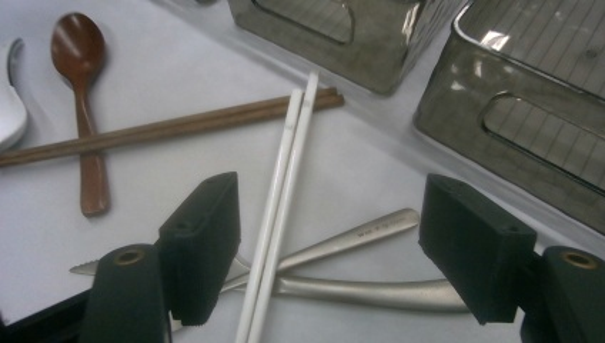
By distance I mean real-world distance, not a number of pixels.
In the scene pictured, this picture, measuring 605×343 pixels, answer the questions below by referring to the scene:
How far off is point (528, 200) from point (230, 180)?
18.1cm

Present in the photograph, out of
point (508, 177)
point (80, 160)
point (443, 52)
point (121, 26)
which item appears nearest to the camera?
point (443, 52)

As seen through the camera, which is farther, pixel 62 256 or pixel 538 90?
pixel 62 256

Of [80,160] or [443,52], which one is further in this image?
[80,160]

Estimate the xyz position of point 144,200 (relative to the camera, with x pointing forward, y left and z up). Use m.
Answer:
(0.199, 0.101, -0.019)

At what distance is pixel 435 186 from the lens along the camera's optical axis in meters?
0.091

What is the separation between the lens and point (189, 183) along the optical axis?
7.96 inches

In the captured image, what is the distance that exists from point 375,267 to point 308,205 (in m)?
0.053

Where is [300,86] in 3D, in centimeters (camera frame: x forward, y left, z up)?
(23.1, 0.1, 6.3)

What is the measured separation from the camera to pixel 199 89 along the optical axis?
23.6 cm

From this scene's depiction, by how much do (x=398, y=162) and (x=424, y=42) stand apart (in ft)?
0.295

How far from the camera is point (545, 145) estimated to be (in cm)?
15.2

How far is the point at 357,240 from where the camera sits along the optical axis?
0.177 metres

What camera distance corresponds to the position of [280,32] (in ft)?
0.760

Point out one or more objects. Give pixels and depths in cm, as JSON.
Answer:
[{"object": "fork handle", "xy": [385, 293], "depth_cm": 16.4}, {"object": "metal knife", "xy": [336, 243], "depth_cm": 17.6}]

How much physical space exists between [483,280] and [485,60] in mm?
107

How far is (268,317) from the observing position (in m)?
0.165

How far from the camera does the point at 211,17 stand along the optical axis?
26.9cm
